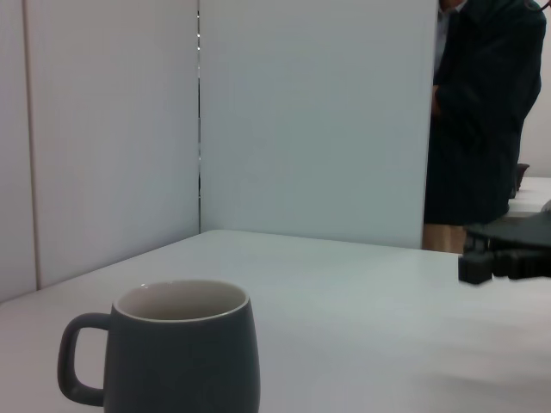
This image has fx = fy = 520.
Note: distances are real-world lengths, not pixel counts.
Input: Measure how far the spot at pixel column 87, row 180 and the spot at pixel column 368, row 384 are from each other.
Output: about 0.427m
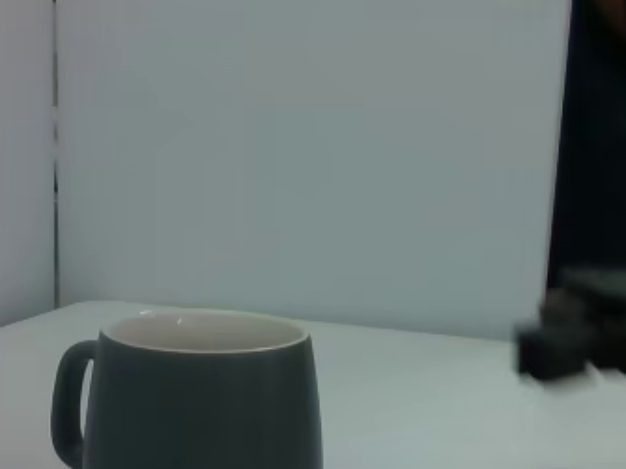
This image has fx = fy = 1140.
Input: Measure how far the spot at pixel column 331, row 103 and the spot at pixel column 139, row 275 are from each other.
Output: about 0.200m
